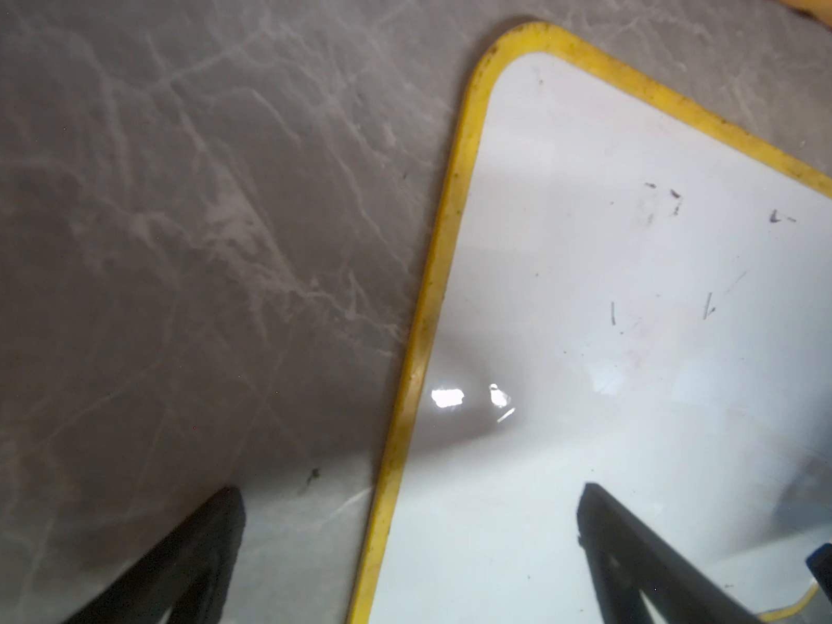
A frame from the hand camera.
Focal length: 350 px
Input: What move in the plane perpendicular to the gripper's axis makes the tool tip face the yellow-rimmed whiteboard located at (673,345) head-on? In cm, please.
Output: right 9.8cm, then up 1.7cm
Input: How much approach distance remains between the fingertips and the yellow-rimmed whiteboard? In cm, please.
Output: ~4.8cm
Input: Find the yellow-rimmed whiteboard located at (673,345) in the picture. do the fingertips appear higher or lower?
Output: lower
